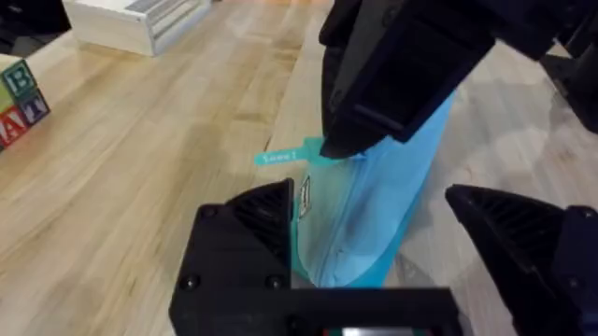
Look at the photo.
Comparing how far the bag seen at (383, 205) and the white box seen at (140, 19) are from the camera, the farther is the white box.
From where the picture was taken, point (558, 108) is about 50cm away.
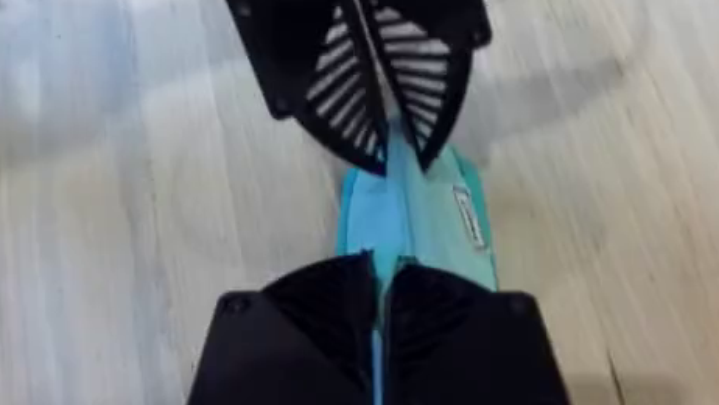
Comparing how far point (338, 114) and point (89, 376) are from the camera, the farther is point (89, 376).
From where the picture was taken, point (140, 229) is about 34cm away.
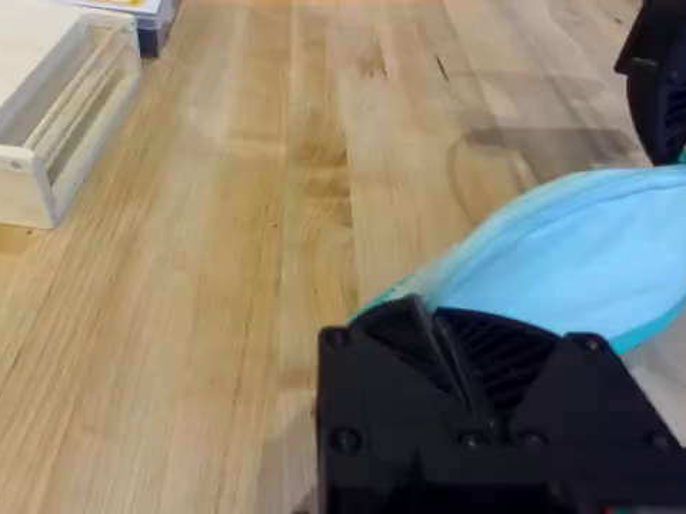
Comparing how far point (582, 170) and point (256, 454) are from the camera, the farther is point (582, 170).
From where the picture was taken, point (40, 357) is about 24cm away.
